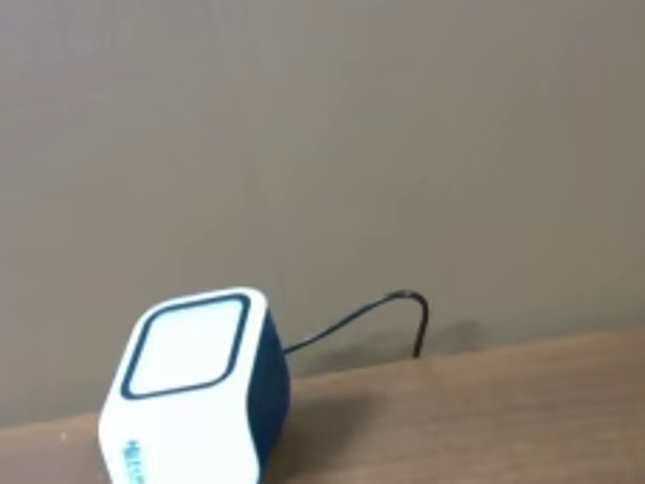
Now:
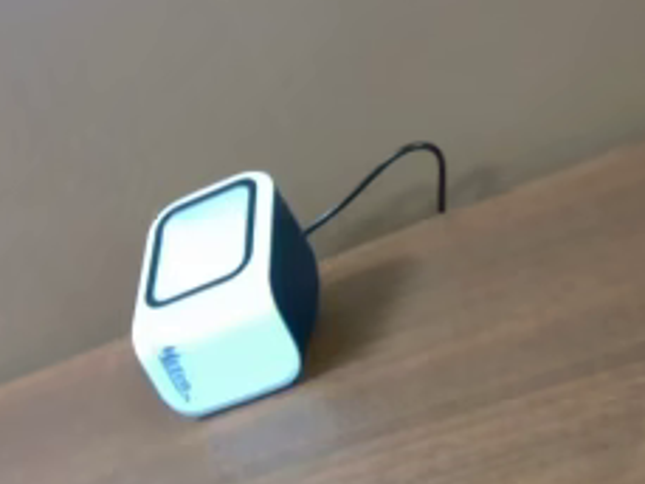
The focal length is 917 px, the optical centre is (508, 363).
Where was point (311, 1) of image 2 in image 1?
[336, 145]
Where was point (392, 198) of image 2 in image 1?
[373, 335]
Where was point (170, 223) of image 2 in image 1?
[159, 320]
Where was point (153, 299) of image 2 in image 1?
[128, 391]
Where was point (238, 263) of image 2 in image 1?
[219, 373]
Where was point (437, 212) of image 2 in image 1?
[413, 356]
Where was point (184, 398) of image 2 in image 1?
out of view
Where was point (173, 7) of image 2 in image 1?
[207, 124]
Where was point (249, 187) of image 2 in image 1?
[242, 302]
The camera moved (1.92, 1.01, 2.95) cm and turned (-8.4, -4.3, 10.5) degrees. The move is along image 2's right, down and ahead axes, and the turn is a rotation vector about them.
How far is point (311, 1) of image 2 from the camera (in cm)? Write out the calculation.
Same point in image 1: (336, 145)
Lens distortion: small
With the camera's turn undone = (336, 145) rotated by (8.4, 4.3, -10.5) degrees = (350, 32)
Shift in x = 350 - 311 = 39 px
Pixels from centre = 350 - 508 = -158 px
Depth = (focal length * move right - pixels from centre * move ahead) / shift = (917 * 1.92 - (-158) * 2.95) / 39 = (1760.64 - (-466.1)) / 39 = 2226.74 / 39 = 57.1 cm
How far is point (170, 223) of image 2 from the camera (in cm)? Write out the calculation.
Same point in image 1: (159, 320)
Lens distortion: small
With the camera's turn undone = (159, 320) rotated by (8.4, 4.3, -10.5) degrees = (218, 245)
Shift in x = 218 - 170 = 48 px
Pixels from centre = 218 - 508 = -290 px
Depth = (focal length * move right - pixels from centre * move ahead) / shift = (917 * 1.92 - (-290) * 2.95) / 48 = (1760.64 - (-855.5)) / 48 = 2616.14 / 48 = 54.5 cm
